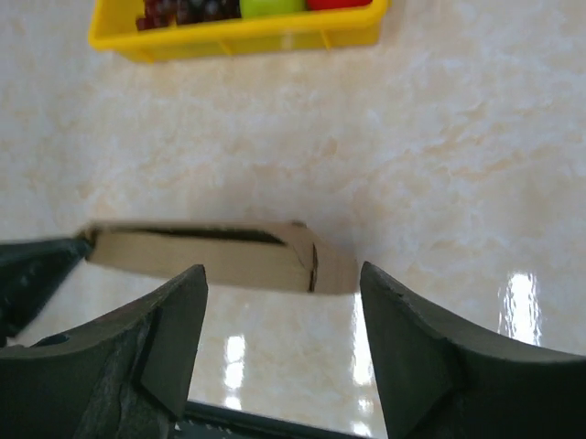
1. Estimate the camera's range to the point at (398, 300).
A: 103 mm
B: 72 mm
A
2. depth from camera for the point at (306, 236)
A: 109 mm
B: 25 mm
C: 227 mm
D: 52 mm
C
3. If you measured from the camera, would the point at (101, 259) or the point at (157, 116) be closer?
A: the point at (101, 259)
B: the point at (157, 116)
A
4. State how much farther from the camera the point at (187, 155) is than the point at (325, 326).
A: 93 mm
B: 569 mm
C: 170 mm
D: 311 mm
A
5. Is distance camera to the point at (452, 422) smaller than 200 mm?
A: No
B: Yes
B
6. In three-dimensional space, how far apart are the point at (101, 259) and the point at (398, 300)?
A: 374 mm
B: 264 mm
B
